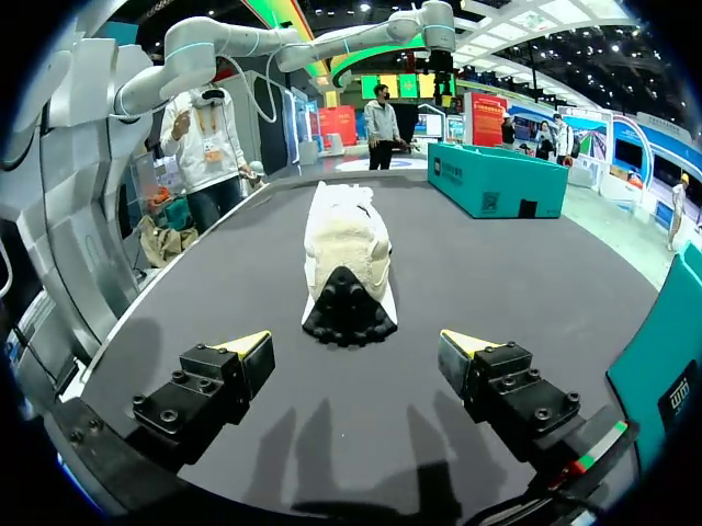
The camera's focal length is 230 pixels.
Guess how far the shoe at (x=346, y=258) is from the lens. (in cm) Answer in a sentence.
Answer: The camera is separated from the shoe at (x=346, y=258) by 16.9 centimetres.
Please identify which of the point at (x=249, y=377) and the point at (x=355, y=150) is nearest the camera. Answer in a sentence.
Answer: The point at (x=249, y=377) and the point at (x=355, y=150) differ in depth, and the closer of them is the point at (x=249, y=377).
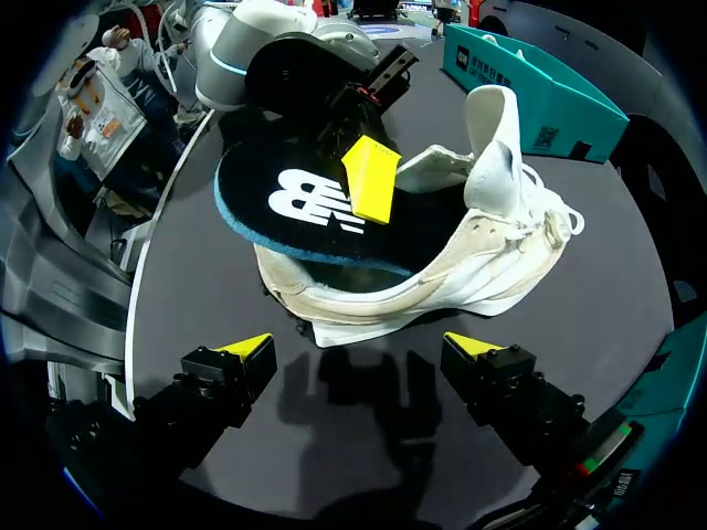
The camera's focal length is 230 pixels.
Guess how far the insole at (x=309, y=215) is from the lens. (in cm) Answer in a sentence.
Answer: The camera is separated from the insole at (x=309, y=215) by 9.1 centimetres.
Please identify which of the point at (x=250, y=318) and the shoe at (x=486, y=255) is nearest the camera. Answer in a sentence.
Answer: The point at (x=250, y=318) and the shoe at (x=486, y=255) differ in depth, and the closer of them is the shoe at (x=486, y=255).
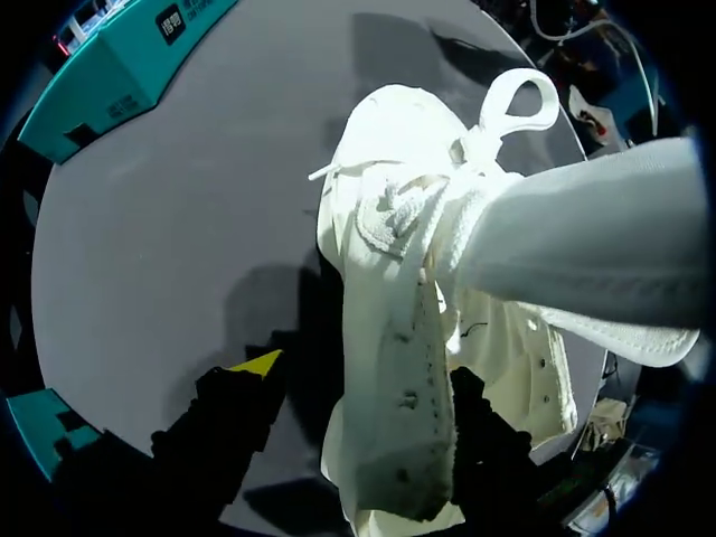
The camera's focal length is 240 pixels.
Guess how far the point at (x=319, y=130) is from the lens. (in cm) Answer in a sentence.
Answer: The camera is separated from the point at (x=319, y=130) by 16.1 centimetres.
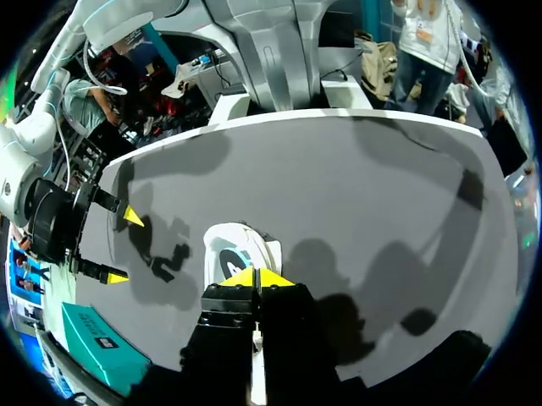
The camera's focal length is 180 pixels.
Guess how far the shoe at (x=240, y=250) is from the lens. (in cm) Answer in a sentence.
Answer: The camera is separated from the shoe at (x=240, y=250) by 19.6 centimetres.
